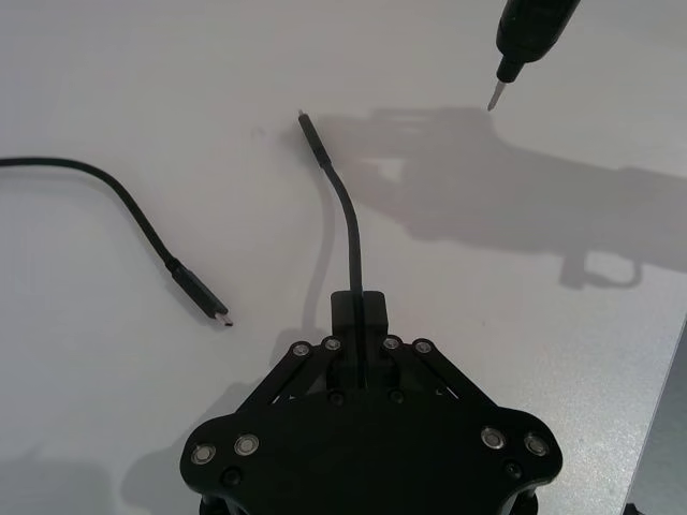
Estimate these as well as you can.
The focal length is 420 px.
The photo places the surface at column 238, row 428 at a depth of 0.104 metres.
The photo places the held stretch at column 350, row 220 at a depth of 0.207 metres.
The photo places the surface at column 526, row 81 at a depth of 0.288 metres.
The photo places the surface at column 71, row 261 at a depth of 0.200 metres.
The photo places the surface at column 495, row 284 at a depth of 0.205 metres.
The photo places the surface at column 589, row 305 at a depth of 0.203 metres.
